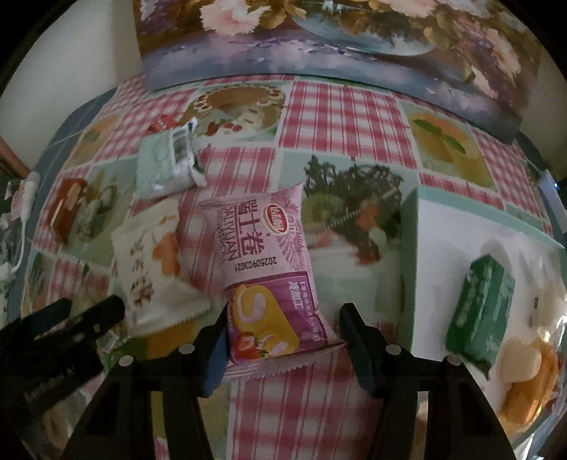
> Estimate depth: the surface at (333,360). (in m)
About 0.115 m from the camera.
> Estimate the true distance between the surface at (449,342) and the surface at (423,182). (in m)
Around 0.127 m, point to point.
> What's the as-the-crow-flies distance from the surface at (231,154) to the surface at (185,190)? (in m)
Looks like 0.048 m.
> Of the two, the surface at (231,154) and the surface at (449,342), which one is farther back?
The surface at (231,154) lies farther out.
> In this picture, how far from the camera is the surface at (400,138)? (in m)
Somewhere near 0.168 m.
